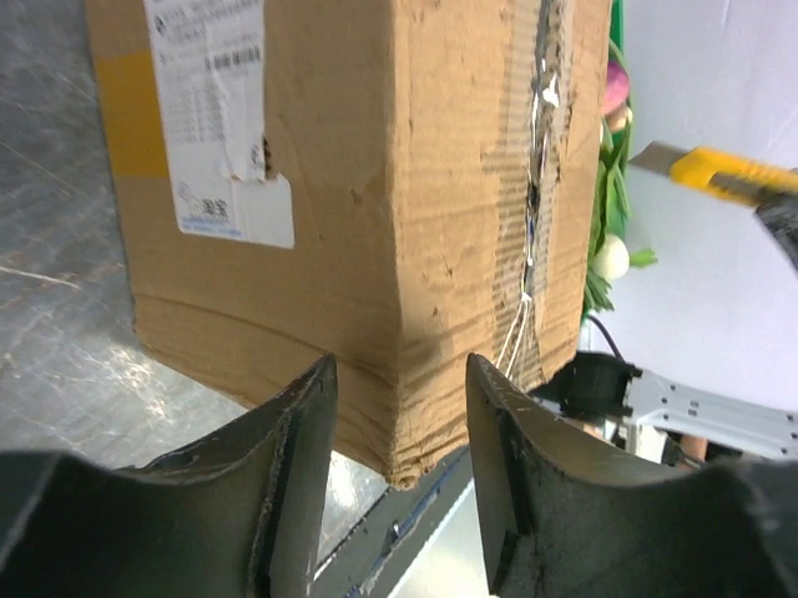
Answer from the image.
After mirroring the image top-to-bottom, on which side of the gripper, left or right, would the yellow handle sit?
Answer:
right
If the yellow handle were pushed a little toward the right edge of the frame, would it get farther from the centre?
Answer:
yes
